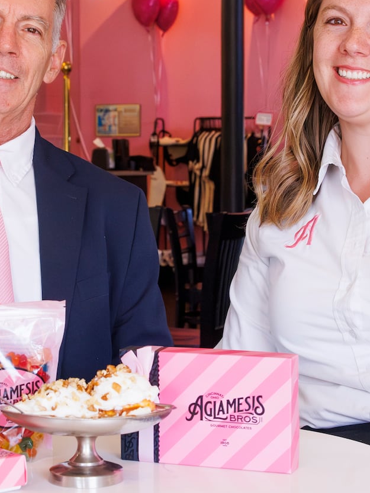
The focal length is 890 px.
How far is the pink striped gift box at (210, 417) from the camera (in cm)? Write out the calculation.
Opposite edges: (121, 437), (299, 437)
Physical span ≈ 23.1 cm
Apparent span = 299 - 121 = 178 px
Depth = focal length · physical span / apparent span = 890 · 23.1 / 178 = 115.5 cm
